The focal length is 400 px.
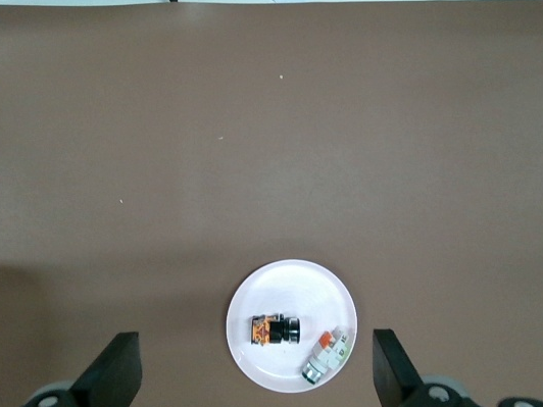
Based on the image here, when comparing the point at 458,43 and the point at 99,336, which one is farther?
the point at 458,43

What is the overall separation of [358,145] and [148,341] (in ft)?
1.356

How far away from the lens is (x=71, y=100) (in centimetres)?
56.5

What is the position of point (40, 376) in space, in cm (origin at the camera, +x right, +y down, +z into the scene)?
(-31.6, 23.7, 55.0)

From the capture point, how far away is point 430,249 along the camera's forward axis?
23.13 inches

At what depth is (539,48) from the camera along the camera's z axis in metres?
0.609

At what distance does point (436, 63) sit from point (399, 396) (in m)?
0.596

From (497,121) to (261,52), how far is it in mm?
380

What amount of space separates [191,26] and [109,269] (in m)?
0.372

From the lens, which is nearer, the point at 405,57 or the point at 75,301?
the point at 75,301

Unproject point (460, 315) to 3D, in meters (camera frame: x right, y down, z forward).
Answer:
(0.284, 0.169, 0.586)

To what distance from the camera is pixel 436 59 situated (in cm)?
59.8

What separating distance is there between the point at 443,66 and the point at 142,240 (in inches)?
20.58

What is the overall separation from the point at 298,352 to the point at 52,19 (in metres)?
0.596

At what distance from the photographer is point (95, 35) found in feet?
1.869

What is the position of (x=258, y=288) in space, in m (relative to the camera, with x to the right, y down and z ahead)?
(-0.018, 0.121, 0.567)

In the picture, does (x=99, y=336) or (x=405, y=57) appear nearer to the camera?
(x=99, y=336)

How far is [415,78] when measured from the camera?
0.595 m

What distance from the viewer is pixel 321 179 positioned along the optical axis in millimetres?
582

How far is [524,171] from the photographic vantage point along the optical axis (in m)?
0.600

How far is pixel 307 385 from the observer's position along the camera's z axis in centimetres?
55.6
